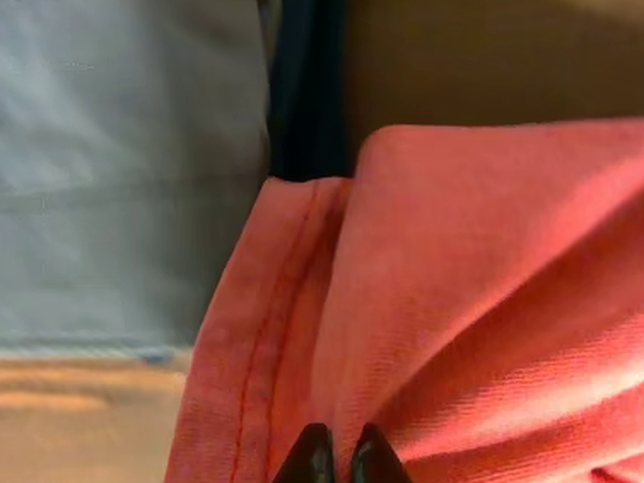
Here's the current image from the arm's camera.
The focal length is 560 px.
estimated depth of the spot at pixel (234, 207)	12.5 centimeters.
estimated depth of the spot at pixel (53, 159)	12.5 centimeters.
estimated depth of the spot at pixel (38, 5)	12.2 centimeters.
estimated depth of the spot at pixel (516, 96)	20.2 centimeters.
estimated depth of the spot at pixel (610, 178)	14.1 centimeters.
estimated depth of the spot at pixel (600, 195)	14.1 centimeters.
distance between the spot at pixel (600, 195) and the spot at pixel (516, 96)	7.4 centimeters.
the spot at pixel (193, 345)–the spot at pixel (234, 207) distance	3.2 centimeters.
